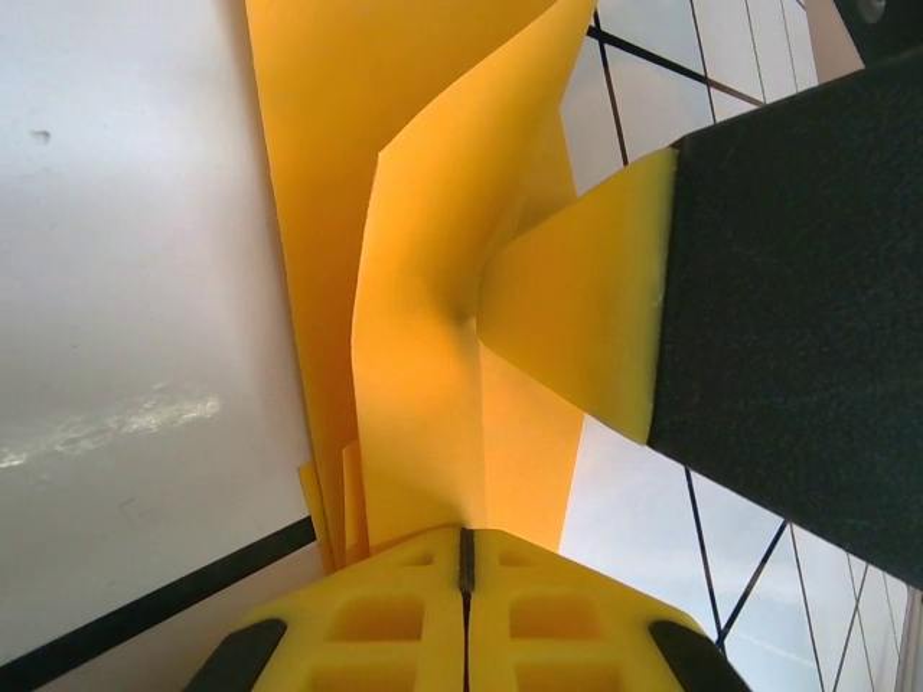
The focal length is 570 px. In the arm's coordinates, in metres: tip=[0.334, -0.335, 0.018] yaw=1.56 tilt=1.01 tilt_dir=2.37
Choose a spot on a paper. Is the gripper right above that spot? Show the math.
Paper: at (418, 289)
Spot straight below the gripper: (424, 551)
Offset right in the image ≈ -0.012 m
Offset up in the image ≈ 0.043 m
Image right, in the arm's axes = (cos(yaw), sin(yaw)) = (cos(1.56), sin(1.56)) = (0.011, 1.000)
Image up, in the arm's axes = (-sin(yaw), cos(yaw)) = (-1.000, 0.011)
Move = offset right * image right + offset up * image up = -0.012 * (0.011, 1.000) + 0.043 * (-1.000, 0.011) = (-0.043, -0.012) m
New position = tip + move = (0.334, -0.335) + (-0.043, -0.012) = (0.291, -0.347) m
Distance to move = sqrt((-0.043)^2 + (-0.012)^2) = 0.045 m
Lined up (within 0.02 m)? 0.045 >= 0.02, so no
